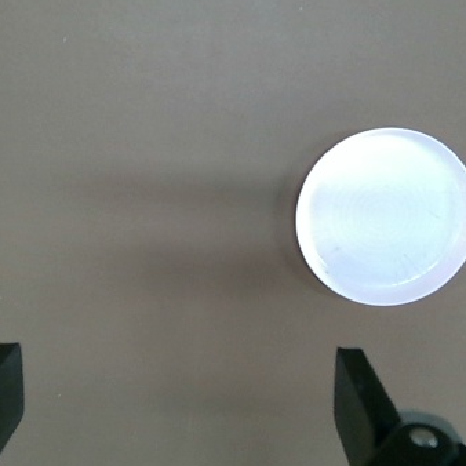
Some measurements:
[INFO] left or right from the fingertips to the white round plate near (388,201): Right
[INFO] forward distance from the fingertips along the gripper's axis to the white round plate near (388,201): 386 millimetres
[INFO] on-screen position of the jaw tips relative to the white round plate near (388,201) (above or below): Below
